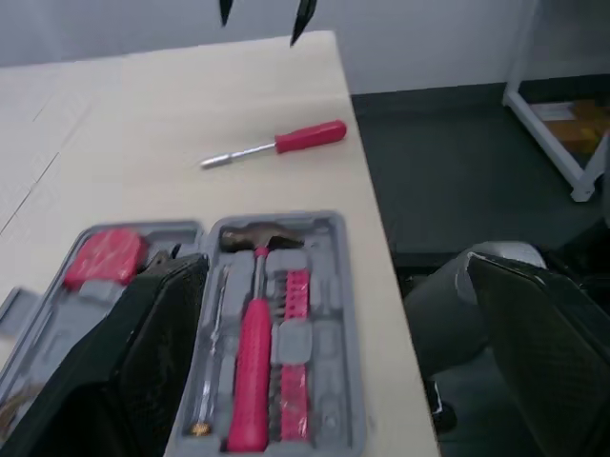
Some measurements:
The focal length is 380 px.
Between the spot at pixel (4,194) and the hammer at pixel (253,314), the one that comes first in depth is the hammer at pixel (253,314).
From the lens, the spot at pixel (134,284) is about 7.4 centimeters away.
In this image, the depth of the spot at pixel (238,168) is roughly 42.9 centimeters.
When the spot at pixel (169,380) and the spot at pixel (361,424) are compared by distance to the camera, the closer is the spot at pixel (169,380).
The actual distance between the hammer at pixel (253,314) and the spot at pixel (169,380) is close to 20.9 centimeters.
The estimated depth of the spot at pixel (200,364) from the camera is 26.0 centimeters.
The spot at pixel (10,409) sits 25.0 centimeters from the camera.
